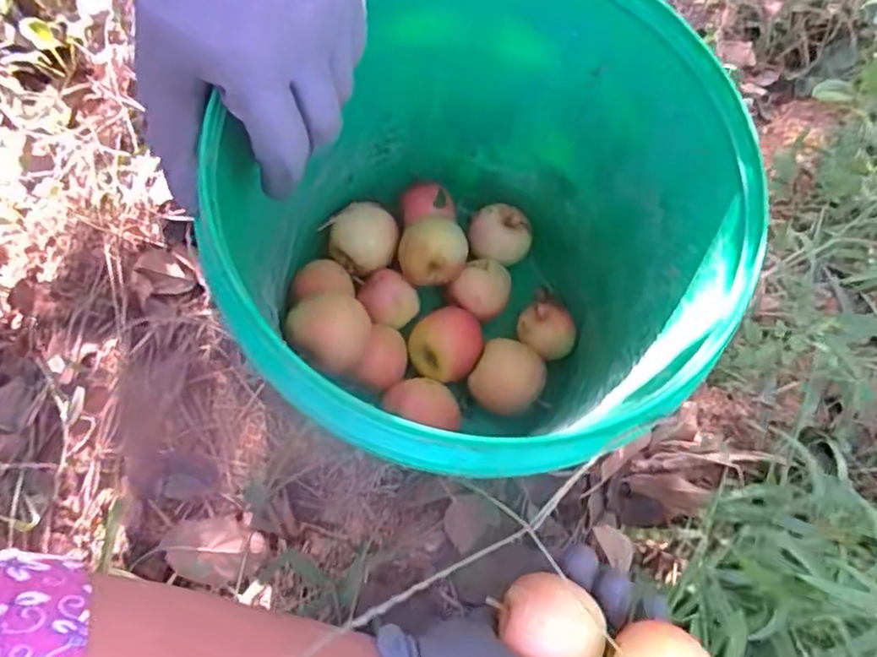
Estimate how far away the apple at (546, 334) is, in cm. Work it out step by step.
Endpoints: (515, 331), (577, 332)
True size: about 4.9 cm
Size in pixels = sqrt((577 - 515)^2 + (332 - 331)^2) = 62 px
Focal length: about 650 px
Depth = focal length * true size / size in pixels = 650 * 4.9 / 62 = 51.4 cm
